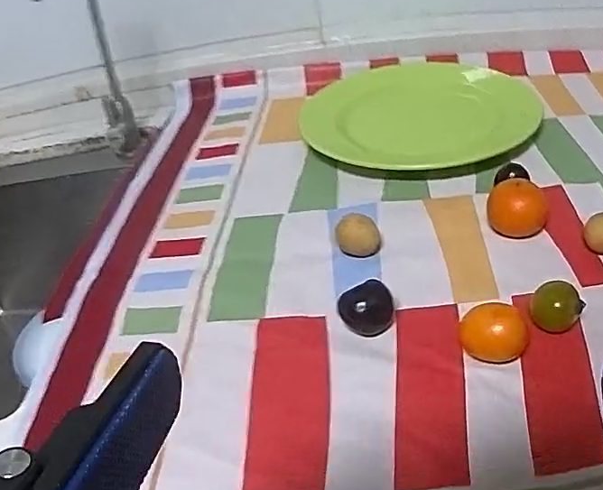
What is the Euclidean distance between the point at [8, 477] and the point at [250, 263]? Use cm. Approximately 30.0 cm.
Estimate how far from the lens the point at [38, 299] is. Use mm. Roughly 695 mm.
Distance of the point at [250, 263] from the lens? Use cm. Roughly 37.0 cm.
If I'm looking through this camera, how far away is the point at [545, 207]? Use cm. Somewhere near 33.1 cm.
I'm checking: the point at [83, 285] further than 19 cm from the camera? Yes
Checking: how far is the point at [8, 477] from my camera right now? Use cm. Roughly 7.2 cm from the viewpoint.
